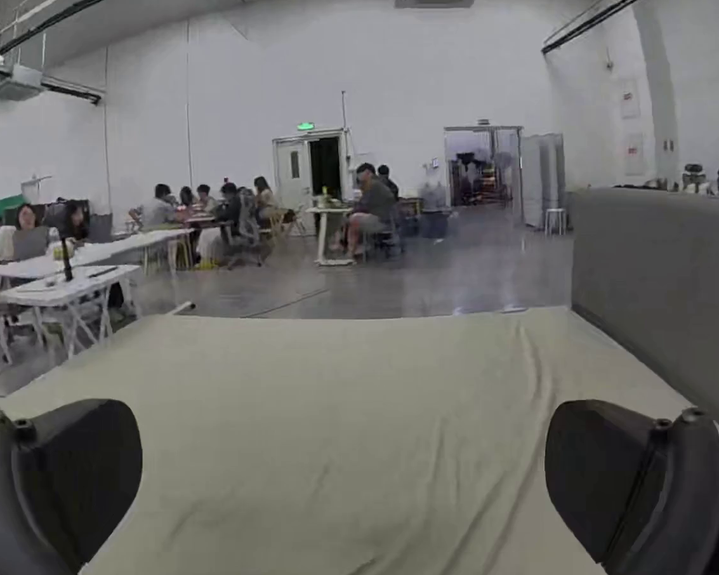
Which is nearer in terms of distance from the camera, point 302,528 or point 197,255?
point 302,528

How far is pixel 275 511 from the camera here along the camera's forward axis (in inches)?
23.02

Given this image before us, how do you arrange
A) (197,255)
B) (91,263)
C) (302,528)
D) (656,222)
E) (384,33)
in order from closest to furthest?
(302,528) < (656,222) < (91,263) < (197,255) < (384,33)

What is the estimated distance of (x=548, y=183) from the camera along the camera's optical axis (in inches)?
227.51

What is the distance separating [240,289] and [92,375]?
2.928m

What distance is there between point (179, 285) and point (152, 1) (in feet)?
19.925

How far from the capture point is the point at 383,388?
100.4cm

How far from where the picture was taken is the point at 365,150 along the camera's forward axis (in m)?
6.754

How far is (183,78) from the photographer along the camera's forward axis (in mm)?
6395

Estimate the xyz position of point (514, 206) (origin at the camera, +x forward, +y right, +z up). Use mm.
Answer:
(7223, 3385, 1652)

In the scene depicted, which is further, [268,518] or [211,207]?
[211,207]

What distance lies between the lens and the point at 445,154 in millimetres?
6684

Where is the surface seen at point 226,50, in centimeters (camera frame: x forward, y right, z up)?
(619.6, -284.6, 498.3)

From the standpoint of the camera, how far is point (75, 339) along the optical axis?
1388 mm

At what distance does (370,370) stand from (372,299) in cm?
231.2

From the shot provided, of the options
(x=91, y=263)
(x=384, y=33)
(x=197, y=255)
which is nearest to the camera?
(x=91, y=263)

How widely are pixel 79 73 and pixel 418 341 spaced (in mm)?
10602

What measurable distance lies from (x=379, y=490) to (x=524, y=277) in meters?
3.612

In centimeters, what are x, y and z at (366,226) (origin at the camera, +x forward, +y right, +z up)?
(430.3, 8.6, 72.7)

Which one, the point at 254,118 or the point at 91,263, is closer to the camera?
the point at 91,263

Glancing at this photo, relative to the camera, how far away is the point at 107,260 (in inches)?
73.83

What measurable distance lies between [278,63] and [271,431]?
294.16 inches

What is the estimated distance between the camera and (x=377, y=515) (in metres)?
0.575
